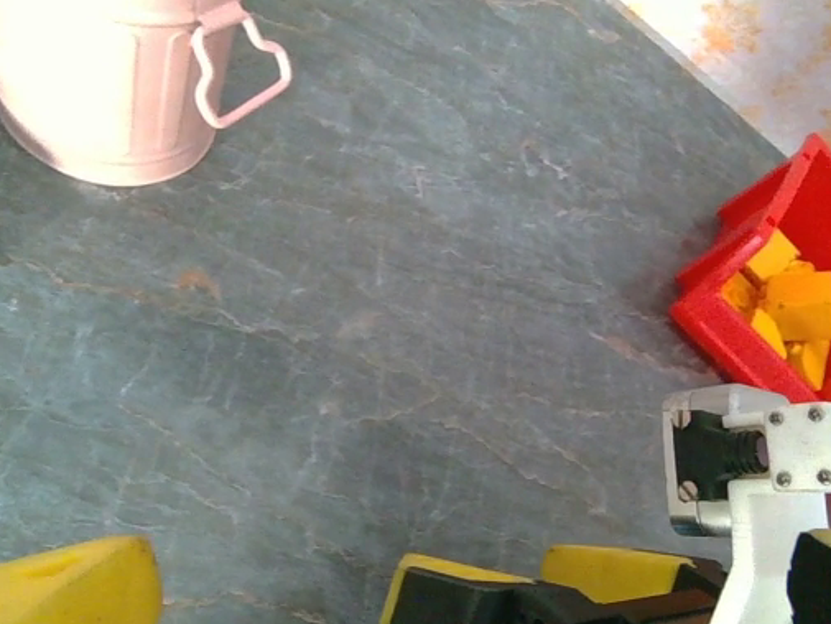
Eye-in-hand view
the pink pencil cup relative to the jaws, all three axes please
(Unit: cm) Answer: left by 12.8; up by 5.8; forward by 17.0
What is the Euclidean distance from the gripper fingertips to the yellow brick at pixel (797, 300)? (Unit: cm) Answer: 38.6
